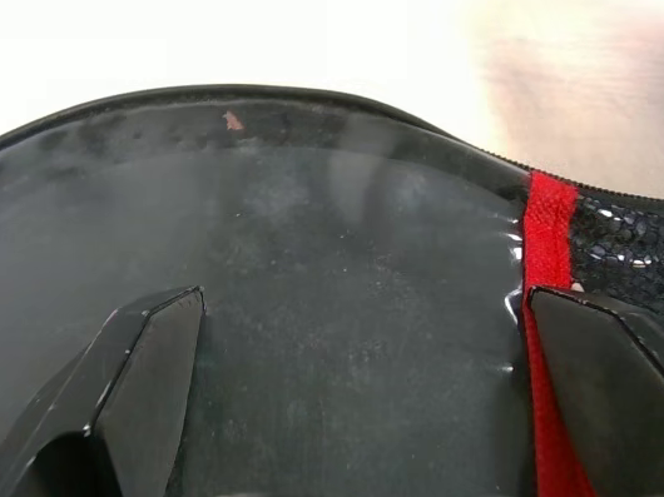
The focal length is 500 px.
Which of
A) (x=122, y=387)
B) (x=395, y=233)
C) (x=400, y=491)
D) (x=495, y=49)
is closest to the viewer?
(x=122, y=387)

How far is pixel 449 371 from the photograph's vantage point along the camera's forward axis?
10.2 centimetres

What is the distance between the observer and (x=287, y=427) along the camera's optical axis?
0.096 meters

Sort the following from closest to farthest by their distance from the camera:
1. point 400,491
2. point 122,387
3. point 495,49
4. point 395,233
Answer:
point 122,387 → point 400,491 → point 395,233 → point 495,49

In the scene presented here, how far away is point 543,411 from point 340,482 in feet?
0.135

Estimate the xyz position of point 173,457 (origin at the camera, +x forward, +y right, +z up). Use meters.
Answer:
(0.082, -0.027, -0.035)

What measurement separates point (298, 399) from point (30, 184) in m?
0.091

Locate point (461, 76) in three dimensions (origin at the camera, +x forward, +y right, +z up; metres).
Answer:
(0.185, 0.048, 0.064)

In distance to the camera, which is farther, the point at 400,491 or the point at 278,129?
the point at 278,129

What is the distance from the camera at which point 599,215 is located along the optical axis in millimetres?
114

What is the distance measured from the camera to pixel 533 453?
9.2 centimetres

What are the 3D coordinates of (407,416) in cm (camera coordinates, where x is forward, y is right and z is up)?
(9.7, 1.5, -3.3)

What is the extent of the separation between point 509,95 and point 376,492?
0.473 feet

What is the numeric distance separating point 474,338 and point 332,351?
0.031 m

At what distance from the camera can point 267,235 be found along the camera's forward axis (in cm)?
12.1

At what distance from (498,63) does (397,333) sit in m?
0.132

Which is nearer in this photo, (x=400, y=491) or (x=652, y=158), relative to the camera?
(x=400, y=491)

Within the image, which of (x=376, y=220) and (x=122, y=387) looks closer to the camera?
(x=122, y=387)

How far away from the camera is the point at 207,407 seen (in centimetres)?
9.7

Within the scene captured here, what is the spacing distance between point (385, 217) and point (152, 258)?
5.8cm

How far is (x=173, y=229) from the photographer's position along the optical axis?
12.3 cm

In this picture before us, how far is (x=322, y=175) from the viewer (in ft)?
0.425

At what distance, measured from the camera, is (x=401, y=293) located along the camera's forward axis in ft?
0.369
